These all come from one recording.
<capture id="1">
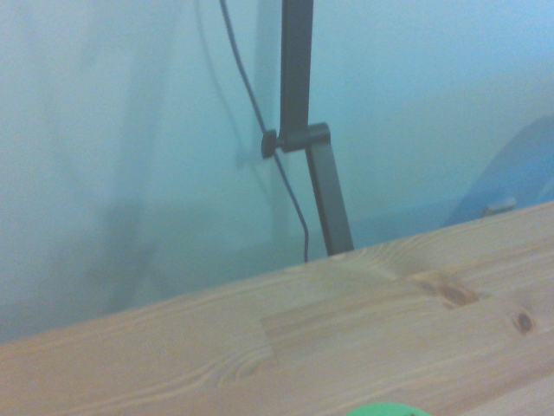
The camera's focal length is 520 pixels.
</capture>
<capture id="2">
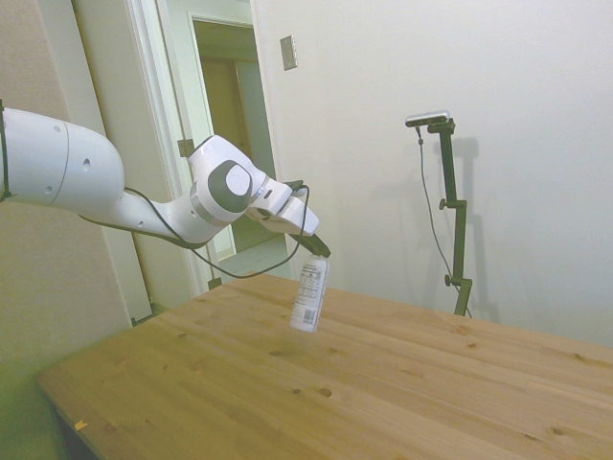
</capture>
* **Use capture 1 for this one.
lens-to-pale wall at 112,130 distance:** 0.731 metres
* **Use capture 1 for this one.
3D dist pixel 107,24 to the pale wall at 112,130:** 0.148 metres
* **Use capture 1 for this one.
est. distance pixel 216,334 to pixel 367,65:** 0.522 metres
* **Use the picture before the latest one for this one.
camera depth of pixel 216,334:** 0.445 metres
